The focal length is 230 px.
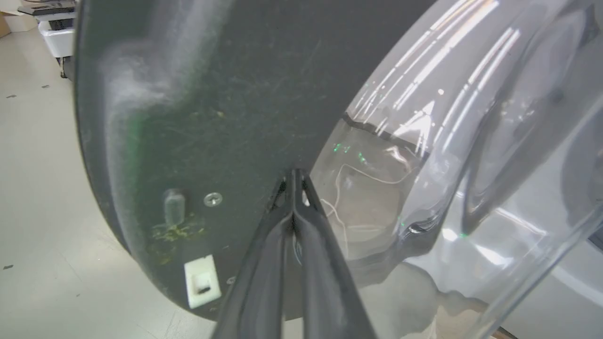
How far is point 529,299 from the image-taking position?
410 millimetres

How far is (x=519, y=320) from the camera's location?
0.442 metres
